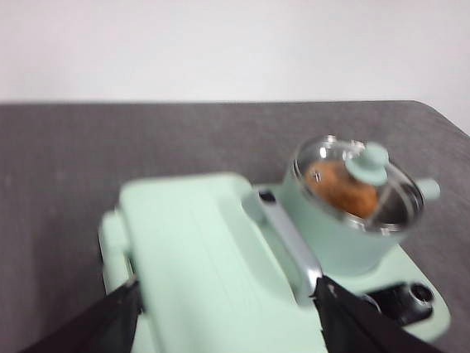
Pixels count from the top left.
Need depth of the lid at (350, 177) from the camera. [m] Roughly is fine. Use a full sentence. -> The lid at (350, 177) lies at roughly 0.42 meters from the camera.
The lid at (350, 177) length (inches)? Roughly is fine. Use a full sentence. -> The estimate for the length of the lid at (350, 177) is 6 inches.
